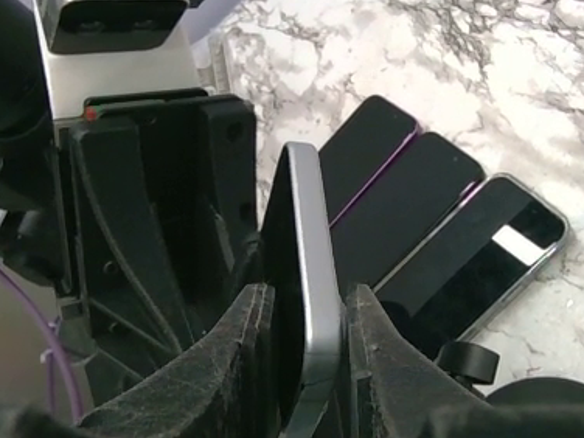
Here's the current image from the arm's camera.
[request] Should the TCP slide left or right to align with the phone located at x=485, y=252?
[reply] right
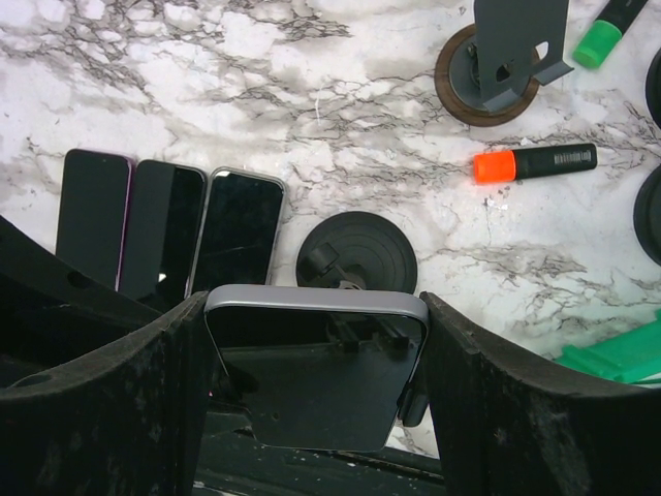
[request] Should the TCP slide left or right to align with the phone located at x=97, y=178?
[reply] left
